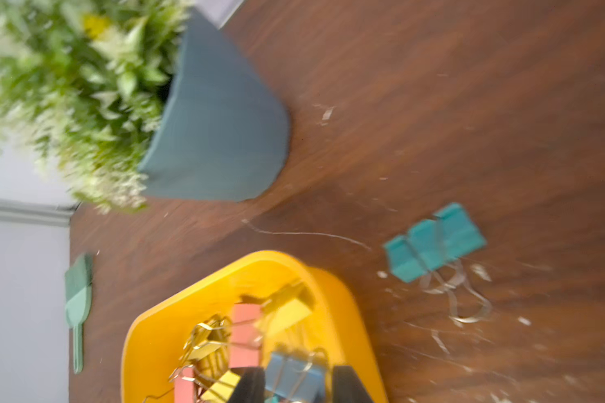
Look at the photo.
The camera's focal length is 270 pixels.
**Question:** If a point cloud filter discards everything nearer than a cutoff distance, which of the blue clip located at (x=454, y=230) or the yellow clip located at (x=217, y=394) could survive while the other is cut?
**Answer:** the yellow clip

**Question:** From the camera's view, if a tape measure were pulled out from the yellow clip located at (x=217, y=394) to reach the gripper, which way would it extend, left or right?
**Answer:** right

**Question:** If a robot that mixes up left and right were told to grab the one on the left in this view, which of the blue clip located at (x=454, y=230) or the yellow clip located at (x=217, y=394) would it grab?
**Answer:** the blue clip

